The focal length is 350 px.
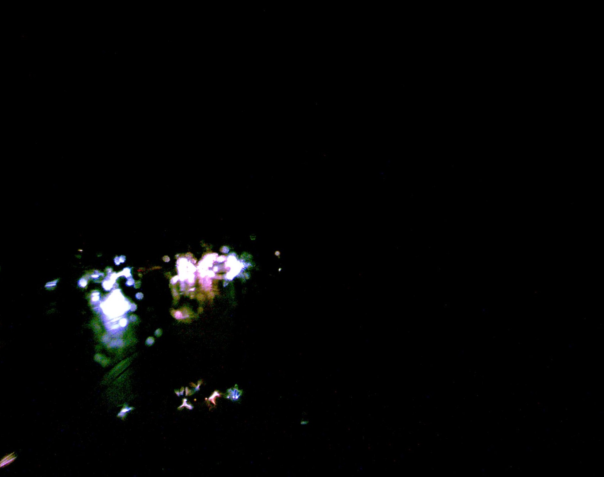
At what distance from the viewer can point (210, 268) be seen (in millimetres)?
57350

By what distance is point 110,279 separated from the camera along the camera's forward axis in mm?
18937

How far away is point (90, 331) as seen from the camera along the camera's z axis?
7255 millimetres

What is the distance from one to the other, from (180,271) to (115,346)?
36782 mm

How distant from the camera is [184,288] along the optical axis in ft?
59.8

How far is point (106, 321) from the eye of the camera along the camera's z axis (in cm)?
828

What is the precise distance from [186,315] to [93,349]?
410 cm

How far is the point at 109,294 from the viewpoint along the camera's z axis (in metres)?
15.4

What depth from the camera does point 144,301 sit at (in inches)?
513

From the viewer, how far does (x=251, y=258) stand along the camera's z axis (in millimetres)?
40189

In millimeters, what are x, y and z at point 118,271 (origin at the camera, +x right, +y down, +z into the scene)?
(-10986, 1876, 19333)

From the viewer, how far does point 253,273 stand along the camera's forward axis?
131 ft

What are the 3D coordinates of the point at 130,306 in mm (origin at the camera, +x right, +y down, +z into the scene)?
(-5925, 2289, 11167)

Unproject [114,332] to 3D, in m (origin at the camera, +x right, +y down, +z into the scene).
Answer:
(-4.12, 2.03, 7.02)
